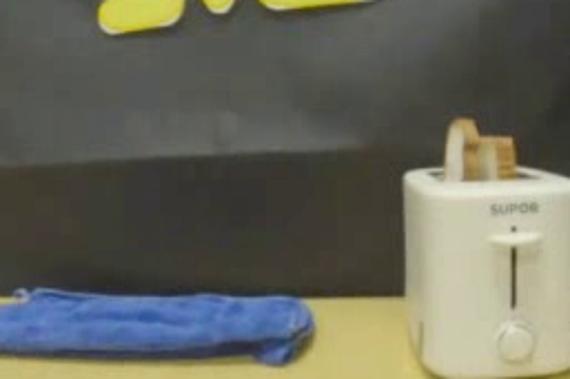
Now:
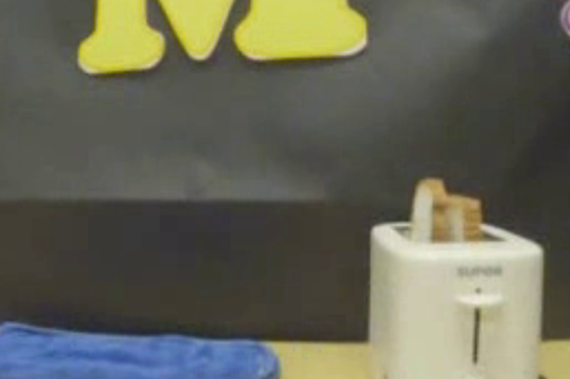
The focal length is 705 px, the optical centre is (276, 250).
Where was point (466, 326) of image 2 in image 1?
[502, 268]
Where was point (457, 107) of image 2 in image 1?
[487, 47]
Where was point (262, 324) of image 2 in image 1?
[296, 280]
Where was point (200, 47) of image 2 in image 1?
[220, 1]
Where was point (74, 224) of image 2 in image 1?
[102, 187]
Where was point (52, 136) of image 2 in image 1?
[76, 99]
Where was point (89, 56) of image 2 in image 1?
[110, 17]
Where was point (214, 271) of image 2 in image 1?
[245, 228]
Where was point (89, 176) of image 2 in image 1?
[115, 137]
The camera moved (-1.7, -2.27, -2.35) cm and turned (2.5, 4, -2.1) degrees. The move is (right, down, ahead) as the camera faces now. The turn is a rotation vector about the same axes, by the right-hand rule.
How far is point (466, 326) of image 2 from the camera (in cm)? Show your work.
Same point in image 1: (502, 268)
Lens distortion: too large to triangulate
Depth ~ 51.3 cm
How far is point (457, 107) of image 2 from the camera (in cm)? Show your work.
Same point in image 1: (487, 47)
Lens distortion: too large to triangulate
Depth ~ 70.0 cm
